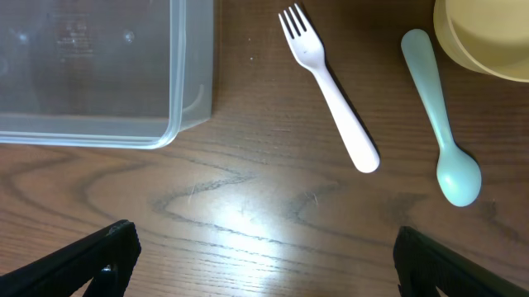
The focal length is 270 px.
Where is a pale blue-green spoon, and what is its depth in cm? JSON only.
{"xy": [458, 168], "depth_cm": 22.8}
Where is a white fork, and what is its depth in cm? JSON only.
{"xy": [306, 44], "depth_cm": 23.5}
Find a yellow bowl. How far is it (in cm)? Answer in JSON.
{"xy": [482, 25], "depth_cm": 21.5}
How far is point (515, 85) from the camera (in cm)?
22.0
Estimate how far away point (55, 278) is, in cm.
6.0
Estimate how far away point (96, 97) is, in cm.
27.5
